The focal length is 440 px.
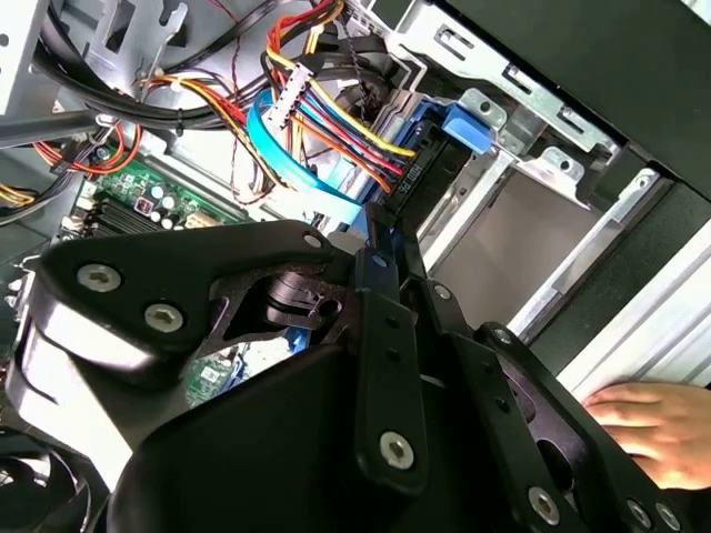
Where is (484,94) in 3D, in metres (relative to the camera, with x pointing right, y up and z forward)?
(0.045, 0.058, 0.150)

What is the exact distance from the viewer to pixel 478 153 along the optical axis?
0.494ft

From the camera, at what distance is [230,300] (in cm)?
9.6

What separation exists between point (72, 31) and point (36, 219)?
0.138 m

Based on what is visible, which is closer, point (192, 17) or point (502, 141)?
point (502, 141)

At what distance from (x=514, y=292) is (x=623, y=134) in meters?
0.095

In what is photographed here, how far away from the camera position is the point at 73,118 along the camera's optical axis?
0.817 feet

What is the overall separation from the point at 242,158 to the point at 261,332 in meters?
0.216

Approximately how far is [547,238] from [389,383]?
161 mm

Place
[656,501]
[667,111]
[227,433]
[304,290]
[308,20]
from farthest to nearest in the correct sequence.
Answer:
[308,20]
[667,111]
[304,290]
[656,501]
[227,433]

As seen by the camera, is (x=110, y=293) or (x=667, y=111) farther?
(x=667, y=111)

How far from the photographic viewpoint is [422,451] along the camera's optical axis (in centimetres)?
6.8

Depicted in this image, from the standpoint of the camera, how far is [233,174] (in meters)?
0.309

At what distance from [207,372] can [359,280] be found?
29.4cm

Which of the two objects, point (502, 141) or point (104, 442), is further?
point (502, 141)

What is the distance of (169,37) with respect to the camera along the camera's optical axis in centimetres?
22.8

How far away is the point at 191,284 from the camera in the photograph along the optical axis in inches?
3.11

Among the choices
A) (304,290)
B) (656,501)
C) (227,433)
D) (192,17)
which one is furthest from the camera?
(192,17)

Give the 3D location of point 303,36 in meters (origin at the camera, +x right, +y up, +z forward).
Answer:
(-0.032, 0.144, 0.274)

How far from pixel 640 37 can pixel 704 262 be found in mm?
293

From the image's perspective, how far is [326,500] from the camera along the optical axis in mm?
62

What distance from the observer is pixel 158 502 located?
0.052 m

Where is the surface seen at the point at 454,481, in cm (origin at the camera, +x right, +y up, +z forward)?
(1.7, -3.7, 7.4)
